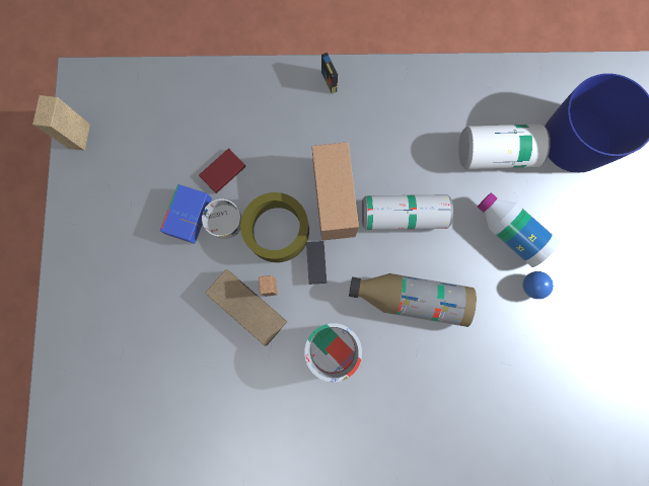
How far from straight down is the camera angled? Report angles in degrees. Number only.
9
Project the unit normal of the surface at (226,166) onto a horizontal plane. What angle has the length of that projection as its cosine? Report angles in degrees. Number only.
90
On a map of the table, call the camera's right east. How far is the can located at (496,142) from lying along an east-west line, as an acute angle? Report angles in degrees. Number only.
2
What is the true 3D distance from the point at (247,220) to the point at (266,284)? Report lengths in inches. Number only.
4.1
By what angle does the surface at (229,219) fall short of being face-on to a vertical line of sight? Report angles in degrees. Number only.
0
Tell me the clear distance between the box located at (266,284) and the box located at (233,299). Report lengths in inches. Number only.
0.3
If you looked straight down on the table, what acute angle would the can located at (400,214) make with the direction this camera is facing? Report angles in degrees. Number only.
90
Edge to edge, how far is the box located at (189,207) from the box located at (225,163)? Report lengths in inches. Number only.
0.4
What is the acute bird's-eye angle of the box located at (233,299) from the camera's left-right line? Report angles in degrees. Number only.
40
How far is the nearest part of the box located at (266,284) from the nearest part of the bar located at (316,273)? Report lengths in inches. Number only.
2.0
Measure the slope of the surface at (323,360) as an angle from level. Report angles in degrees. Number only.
1
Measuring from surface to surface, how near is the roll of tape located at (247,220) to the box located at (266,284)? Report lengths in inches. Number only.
1.0
